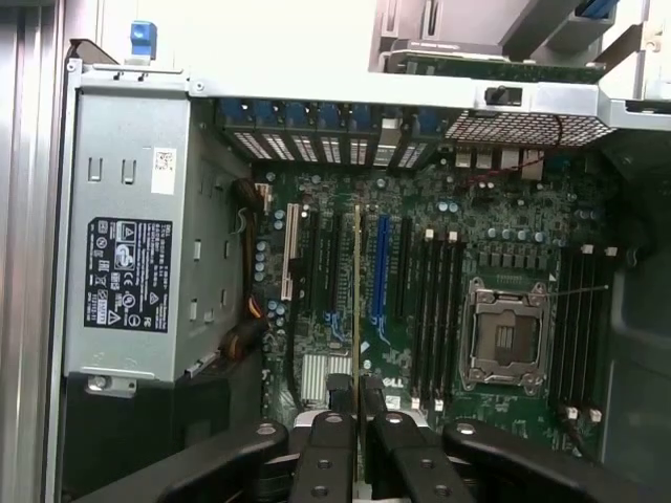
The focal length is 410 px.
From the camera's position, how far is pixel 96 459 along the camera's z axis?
23.7cm

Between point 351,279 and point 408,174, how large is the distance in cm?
10.7

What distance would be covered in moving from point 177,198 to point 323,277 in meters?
0.168

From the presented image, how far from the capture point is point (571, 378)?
0.365 meters

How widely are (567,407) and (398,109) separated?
0.293 meters

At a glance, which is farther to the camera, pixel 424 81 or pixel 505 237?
pixel 505 237

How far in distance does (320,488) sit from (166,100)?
223mm

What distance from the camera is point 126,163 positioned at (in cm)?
23.3

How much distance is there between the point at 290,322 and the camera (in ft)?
1.223

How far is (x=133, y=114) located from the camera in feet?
0.759

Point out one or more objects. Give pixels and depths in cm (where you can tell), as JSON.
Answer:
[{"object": "ram", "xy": [356, 305]}, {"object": "silver processor socket", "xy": [506, 336], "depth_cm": 36.6}]

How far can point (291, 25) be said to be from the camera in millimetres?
392

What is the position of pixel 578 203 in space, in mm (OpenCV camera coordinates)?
(217, -47, 365)

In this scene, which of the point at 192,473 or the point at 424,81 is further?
the point at 424,81

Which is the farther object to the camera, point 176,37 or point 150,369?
point 176,37

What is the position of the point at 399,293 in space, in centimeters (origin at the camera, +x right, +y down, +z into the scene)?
(5.9, 3.3, 37.0)

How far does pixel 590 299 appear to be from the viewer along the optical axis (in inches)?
14.30

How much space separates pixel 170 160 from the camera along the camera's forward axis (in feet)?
0.764
